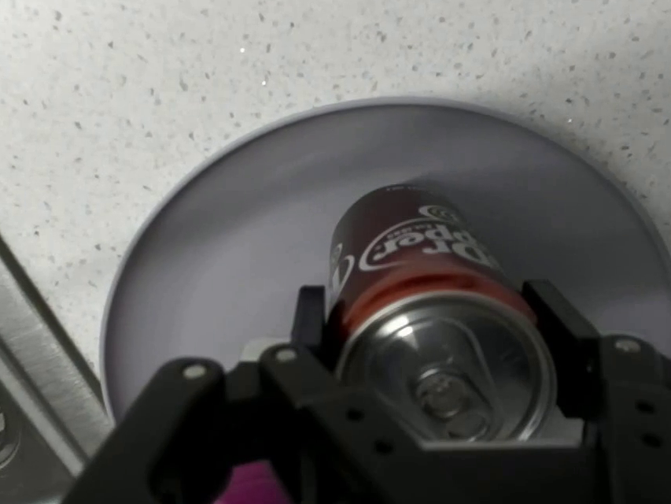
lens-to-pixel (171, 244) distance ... 9.7 inches.
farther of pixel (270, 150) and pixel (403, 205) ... Pixel (270, 150).
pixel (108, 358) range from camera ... 10.2 inches.
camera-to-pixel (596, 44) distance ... 8.9 inches.
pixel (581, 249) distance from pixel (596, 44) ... 3.3 inches.
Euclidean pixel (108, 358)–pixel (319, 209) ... 4.7 inches.
